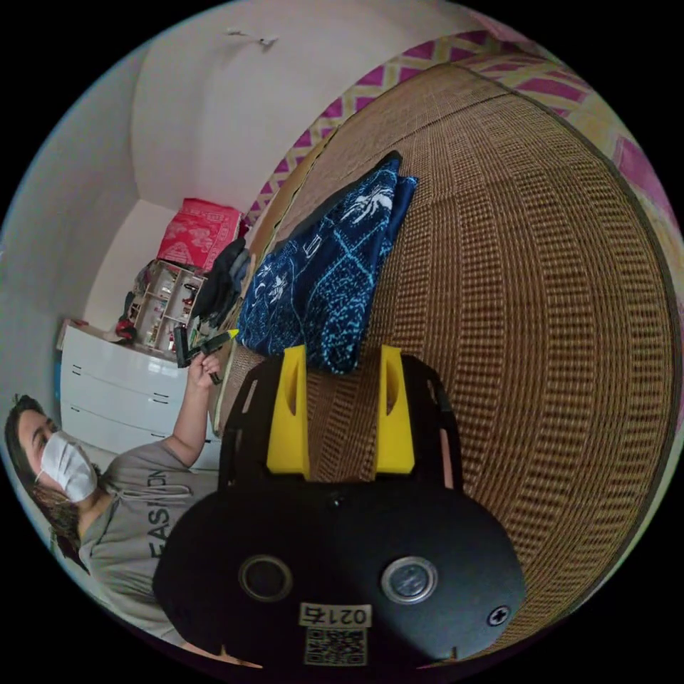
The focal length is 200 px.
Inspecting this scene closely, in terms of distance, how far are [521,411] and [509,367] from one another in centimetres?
3.2

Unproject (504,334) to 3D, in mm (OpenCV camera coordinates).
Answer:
(118, -10, 122)

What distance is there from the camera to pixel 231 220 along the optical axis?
7.968 ft

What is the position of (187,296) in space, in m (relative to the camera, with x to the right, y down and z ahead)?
(-2.495, -0.807, 2.568)

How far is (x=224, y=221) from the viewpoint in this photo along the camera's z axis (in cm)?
237.7

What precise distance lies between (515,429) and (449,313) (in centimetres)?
10.7

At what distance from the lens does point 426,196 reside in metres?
0.201

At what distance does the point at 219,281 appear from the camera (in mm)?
756

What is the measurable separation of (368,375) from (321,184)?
678mm

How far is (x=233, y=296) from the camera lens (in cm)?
83.1

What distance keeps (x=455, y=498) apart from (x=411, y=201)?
29.9 cm

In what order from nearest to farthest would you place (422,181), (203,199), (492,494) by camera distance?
(492,494) < (422,181) < (203,199)

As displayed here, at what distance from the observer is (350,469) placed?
0.191m

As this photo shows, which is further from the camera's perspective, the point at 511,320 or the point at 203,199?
the point at 203,199

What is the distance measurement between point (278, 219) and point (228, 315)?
1.752 ft

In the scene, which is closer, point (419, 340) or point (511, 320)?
point (511, 320)

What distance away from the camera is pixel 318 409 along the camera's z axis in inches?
9.87

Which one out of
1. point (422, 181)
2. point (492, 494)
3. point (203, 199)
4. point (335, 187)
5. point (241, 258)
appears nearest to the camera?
point (492, 494)

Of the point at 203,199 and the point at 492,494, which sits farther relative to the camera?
the point at 203,199

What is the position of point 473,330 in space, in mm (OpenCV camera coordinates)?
(103, -14, 143)

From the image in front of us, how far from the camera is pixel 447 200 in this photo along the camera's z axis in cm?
17.9

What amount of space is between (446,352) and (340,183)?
50.5cm

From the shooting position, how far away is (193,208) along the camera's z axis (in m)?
2.113
